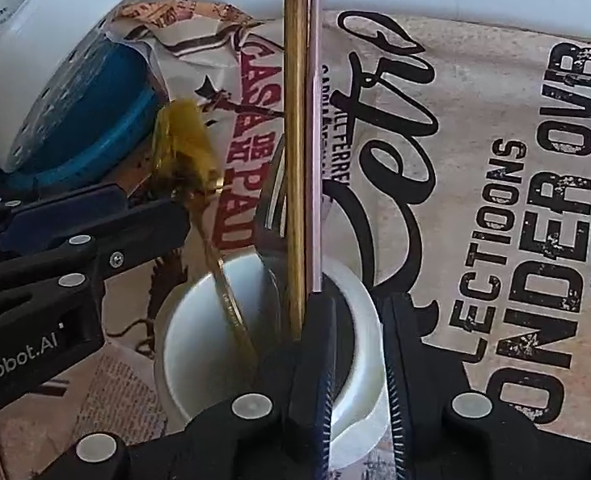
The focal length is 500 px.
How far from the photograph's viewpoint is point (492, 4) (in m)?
0.289

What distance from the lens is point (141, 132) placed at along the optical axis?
0.369 meters

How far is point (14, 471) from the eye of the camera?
28.7 centimetres

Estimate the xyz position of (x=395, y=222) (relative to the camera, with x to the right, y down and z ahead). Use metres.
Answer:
(0.061, -0.010, 0.302)

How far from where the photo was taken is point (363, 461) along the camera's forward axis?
23.7cm

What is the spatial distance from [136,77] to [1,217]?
0.746 feet

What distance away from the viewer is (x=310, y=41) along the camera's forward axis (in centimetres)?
15.5

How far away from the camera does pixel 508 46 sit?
0.275m

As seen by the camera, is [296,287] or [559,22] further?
[559,22]

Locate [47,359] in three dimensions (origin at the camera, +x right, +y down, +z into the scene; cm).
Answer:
(-5.5, 2.7, 9.9)

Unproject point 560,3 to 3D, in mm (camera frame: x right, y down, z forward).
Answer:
(171, -152, 264)

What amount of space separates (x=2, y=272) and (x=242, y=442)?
0.080m

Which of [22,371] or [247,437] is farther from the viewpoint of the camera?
[22,371]

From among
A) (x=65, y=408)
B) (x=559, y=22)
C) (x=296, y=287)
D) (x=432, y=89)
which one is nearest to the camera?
(x=296, y=287)

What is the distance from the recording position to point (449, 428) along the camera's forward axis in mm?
71

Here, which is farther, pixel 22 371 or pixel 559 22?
pixel 559 22

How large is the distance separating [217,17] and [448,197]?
0.234 metres

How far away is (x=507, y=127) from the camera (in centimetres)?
31.3

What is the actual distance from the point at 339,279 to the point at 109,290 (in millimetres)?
215

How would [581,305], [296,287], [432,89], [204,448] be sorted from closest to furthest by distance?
[204,448] < [296,287] < [581,305] < [432,89]

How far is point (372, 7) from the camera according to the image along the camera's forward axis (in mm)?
332

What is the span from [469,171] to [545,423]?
16.4 cm

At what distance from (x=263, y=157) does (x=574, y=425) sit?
27.0 cm
